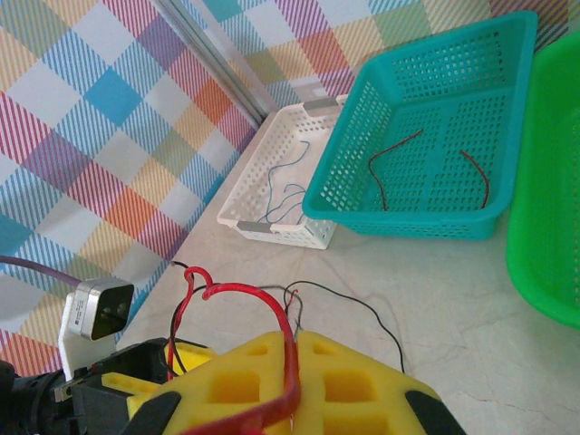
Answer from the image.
How much further from the lens than pixel x=467, y=275 is pixel x=306, y=139?
(a) 18cm
(b) 35cm
(c) 66cm
(d) 125cm
(b)
What depth does the camera see pixel x=535, y=382 at?
(a) 34cm
(b) 19cm
(a)
What's the distance from my viewpoint to pixel x=159, y=320?
(a) 116cm
(b) 189cm
(c) 307cm
(d) 71cm
(d)
Of the two, pixel x=455, y=219 and pixel x=296, y=192, which one is farther back?
(a) pixel x=296, y=192
(b) pixel x=455, y=219
(a)
Determine whether pixel x=198, y=173 is located at a distance greater than 200cm from the camera.
(a) Yes
(b) No
(b)
Estimate how far pixel x=159, y=320 lies from pixel x=296, y=192 in the physical scene.
(a) 37cm
(b) 15cm
(c) 23cm
(a)
Please compute the straight-line distance between pixel x=467, y=275 and pixel x=455, y=219.
(a) 5cm
(b) 11cm
(b)
distance pixel x=535, y=382 and pixel x=306, y=139
(a) 36cm
(b) 58cm
(c) 23cm
(b)
